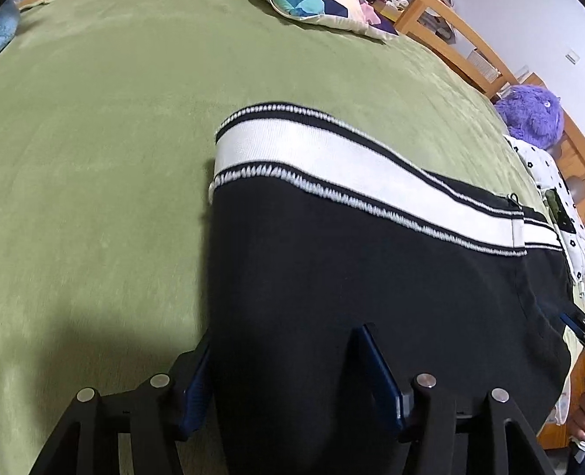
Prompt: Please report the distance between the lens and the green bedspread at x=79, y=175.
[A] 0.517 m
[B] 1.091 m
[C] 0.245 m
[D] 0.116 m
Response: [D]

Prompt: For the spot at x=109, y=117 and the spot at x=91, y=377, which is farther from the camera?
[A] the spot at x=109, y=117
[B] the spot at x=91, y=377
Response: [A]

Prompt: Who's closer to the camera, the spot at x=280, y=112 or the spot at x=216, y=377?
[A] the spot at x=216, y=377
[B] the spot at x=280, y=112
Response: [A]

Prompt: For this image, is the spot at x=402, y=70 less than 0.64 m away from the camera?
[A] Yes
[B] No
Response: [A]

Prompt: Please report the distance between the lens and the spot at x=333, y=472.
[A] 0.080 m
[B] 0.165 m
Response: [A]

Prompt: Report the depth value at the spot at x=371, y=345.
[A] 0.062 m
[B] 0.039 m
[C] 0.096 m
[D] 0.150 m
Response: [C]

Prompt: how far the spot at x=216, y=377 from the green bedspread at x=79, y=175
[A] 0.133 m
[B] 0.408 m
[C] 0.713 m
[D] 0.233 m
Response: [A]

